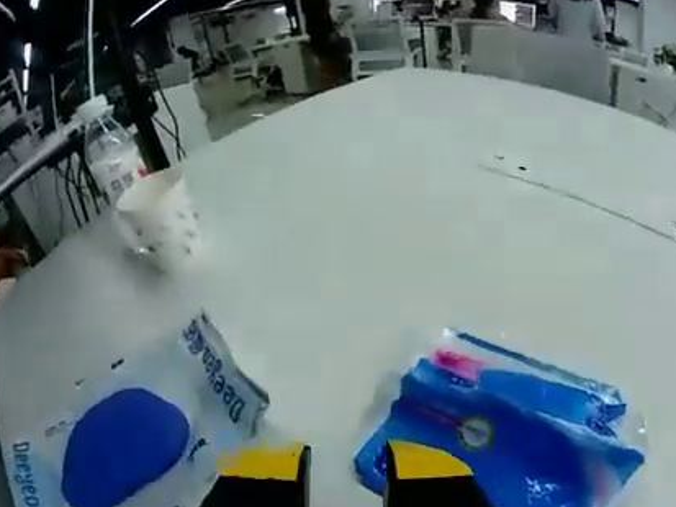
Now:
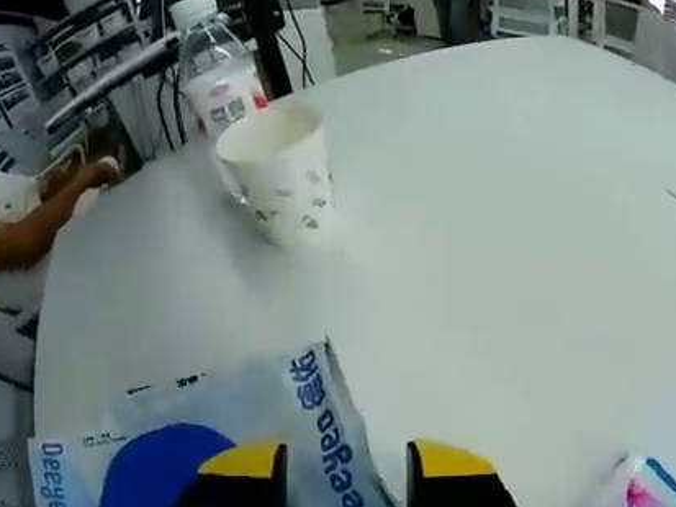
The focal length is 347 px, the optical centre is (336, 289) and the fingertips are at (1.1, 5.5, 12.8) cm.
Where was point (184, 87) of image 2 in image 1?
[90, 167]
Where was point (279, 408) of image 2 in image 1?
[177, 359]
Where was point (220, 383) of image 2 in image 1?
[137, 357]
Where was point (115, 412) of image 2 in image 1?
[67, 403]
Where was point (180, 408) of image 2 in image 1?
[114, 383]
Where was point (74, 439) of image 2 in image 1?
[37, 434]
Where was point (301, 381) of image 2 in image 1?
[190, 340]
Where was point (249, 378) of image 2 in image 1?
[155, 348]
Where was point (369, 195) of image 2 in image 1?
[228, 226]
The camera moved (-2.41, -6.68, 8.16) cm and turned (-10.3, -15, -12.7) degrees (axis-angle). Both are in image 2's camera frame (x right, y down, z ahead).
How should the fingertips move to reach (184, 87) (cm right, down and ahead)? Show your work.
In image 1: (90, 167)
Lens distortion: too large to triangulate
Depth by eye: about 19.6 cm
Right of the camera: about -10.7 cm
Down from the camera: about -14.2 cm
Offset = (right, down, depth) - fingertips = (-10.7, -14.2, 19.6) - (1.1, 5.5, 12.8) = (-11.8, -19.7, 6.8) cm
Is that point where the fingertips would close? no
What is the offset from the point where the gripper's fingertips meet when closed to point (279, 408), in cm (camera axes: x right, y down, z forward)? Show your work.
In image 1: (177, 359)
Lens distortion: large, but it has little effect on this depth
With the camera's turn undone = (177, 359) rotated by (10.3, 15, 12.7) degrees = (274, 269)
Disparity in y = 269 - 408 = -139 px
Pixels from centre = 269 - 289 = -20 px
Depth = (focal length * move down - pixels from centre * move ahead) / disparity = (347 * (-6.68) - (-20) * 8.16) / (-139) = (-2317.96 - (-163.2)) / (-139) = -2154.76 / (-139) = 15.5 cm
Right of the camera: about -2.7 cm
Down from the camera: about 5.6 cm
Offset = (right, down, depth) - fingertips = (-2.7, 5.6, 15.5) - (1.1, 5.5, 12.8) = (-3.8, 0.1, 2.7) cm
Is that point where the fingertips would close? no
